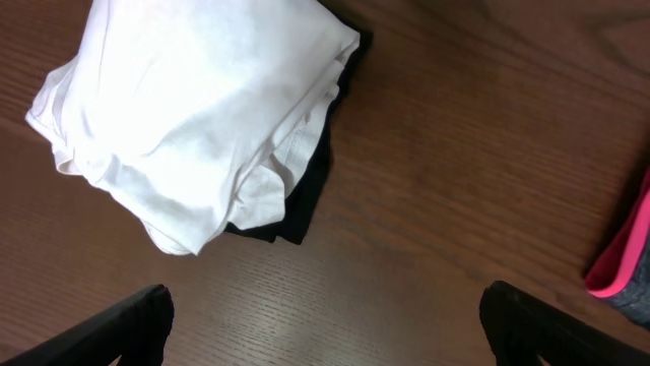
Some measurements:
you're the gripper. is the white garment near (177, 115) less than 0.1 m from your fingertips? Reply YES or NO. NO
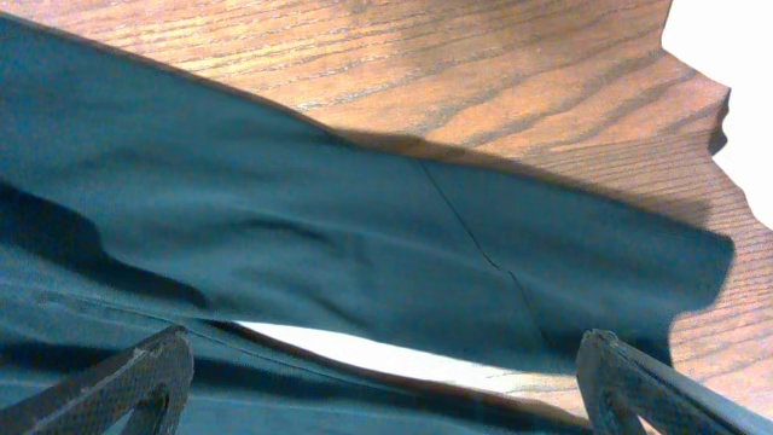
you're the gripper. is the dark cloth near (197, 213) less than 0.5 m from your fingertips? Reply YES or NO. YES
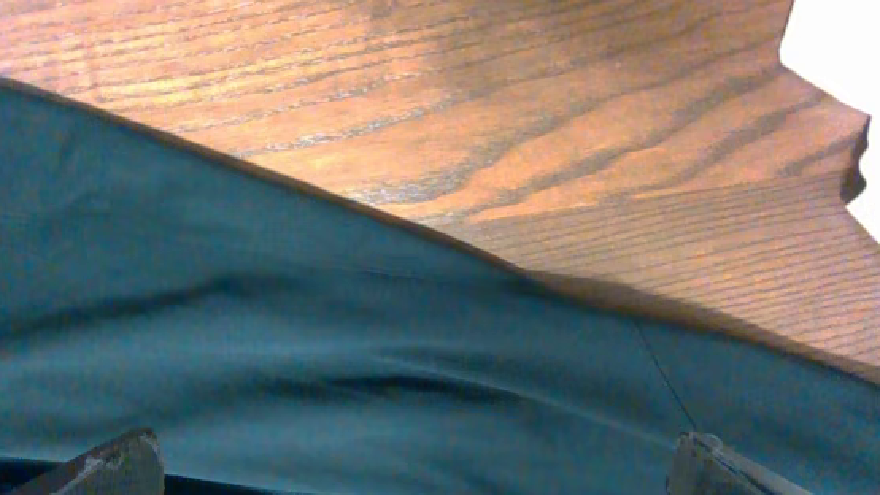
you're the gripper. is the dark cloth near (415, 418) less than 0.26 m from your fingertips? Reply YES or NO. YES
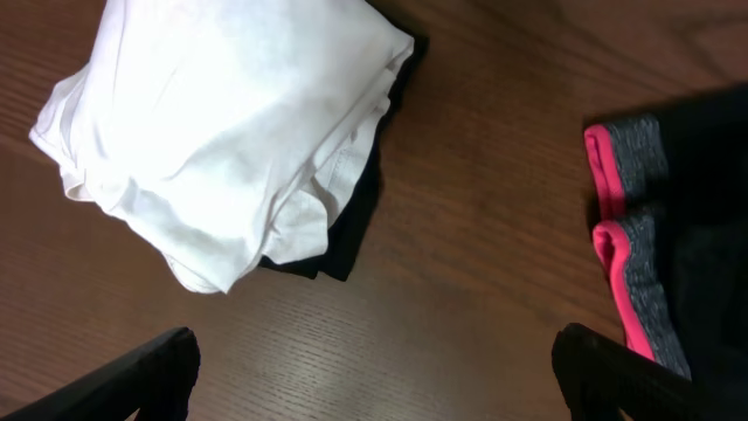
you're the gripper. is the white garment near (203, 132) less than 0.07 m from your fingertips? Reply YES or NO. NO
